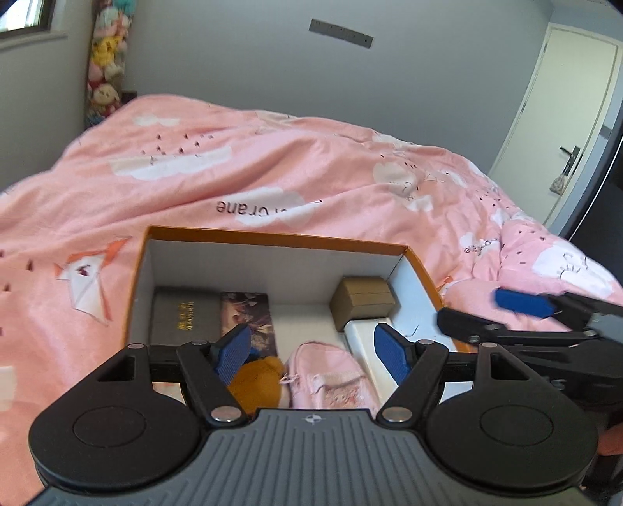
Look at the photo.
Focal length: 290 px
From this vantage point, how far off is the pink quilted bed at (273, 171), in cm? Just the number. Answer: 50.0
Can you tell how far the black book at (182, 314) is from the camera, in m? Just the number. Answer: 0.274
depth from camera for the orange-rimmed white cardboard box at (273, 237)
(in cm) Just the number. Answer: 28.4
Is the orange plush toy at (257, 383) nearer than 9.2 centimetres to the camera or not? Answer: nope
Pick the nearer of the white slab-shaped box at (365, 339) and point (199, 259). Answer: point (199, 259)
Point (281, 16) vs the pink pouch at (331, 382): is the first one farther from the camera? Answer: yep
